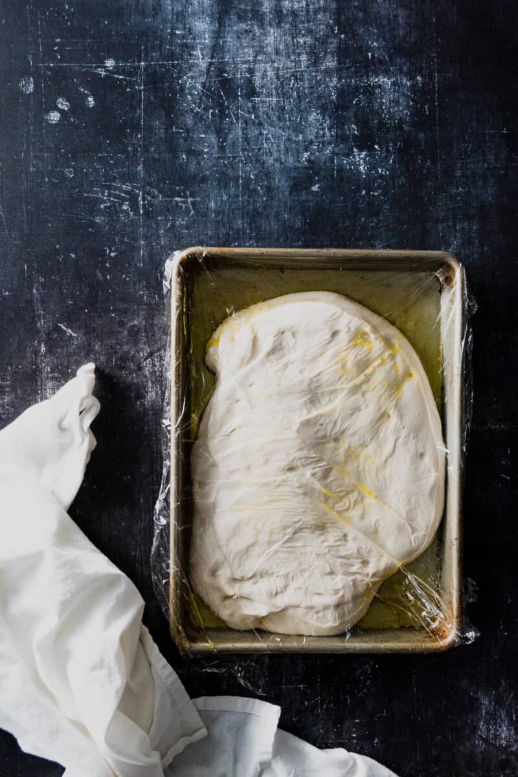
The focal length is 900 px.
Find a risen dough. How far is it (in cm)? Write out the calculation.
Position in the image: (311, 463)
Edges: (288, 632), (335, 294)
Apparent size = √((335 - 288)² + (632 - 294)²) = 341 px
True size ≈ 27.8 cm
Distance = focal length × true size / apparent size = 900 × 27.8 / 341 = 73.4 cm
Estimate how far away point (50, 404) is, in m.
0.753
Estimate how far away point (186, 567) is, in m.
0.735
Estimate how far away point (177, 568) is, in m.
0.722
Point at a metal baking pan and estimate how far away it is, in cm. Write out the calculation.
Position in the image: (439, 353)
Edges: (309, 250), (340, 651)
Apparent size = √((340 - 309)² + (651 - 250)²) = 402 px
True size ≈ 33.3 cm
Distance = focal length × true size / apparent size = 900 × 33.3 / 402 = 74.6 cm
